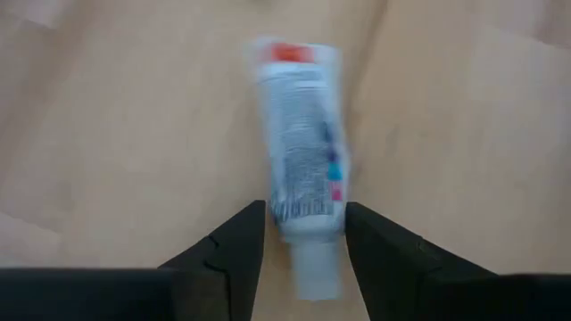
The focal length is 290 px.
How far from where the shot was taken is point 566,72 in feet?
0.428

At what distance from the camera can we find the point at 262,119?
122mm

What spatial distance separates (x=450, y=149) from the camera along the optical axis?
122 mm

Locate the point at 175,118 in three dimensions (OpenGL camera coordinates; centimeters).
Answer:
(-4.5, 1.8, -12.1)

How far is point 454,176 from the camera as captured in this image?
120 millimetres

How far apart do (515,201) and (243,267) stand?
0.117 metres

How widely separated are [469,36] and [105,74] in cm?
16.4

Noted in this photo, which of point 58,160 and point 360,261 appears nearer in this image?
point 360,261

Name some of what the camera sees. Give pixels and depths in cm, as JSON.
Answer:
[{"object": "white tube", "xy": [302, 169], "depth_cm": 10.1}]

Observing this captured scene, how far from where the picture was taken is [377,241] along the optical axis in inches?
3.06

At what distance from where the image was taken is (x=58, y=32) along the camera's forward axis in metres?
0.126

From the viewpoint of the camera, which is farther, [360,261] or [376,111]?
[376,111]

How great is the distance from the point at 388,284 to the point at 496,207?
0.078 meters

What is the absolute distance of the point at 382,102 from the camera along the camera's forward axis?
0.125 m

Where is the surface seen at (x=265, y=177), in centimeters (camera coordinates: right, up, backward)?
(-0.7, -0.6, -11.8)

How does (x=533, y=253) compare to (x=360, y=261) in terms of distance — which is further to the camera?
(x=533, y=253)

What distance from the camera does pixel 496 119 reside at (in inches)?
4.93

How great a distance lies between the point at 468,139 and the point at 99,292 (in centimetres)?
13.8
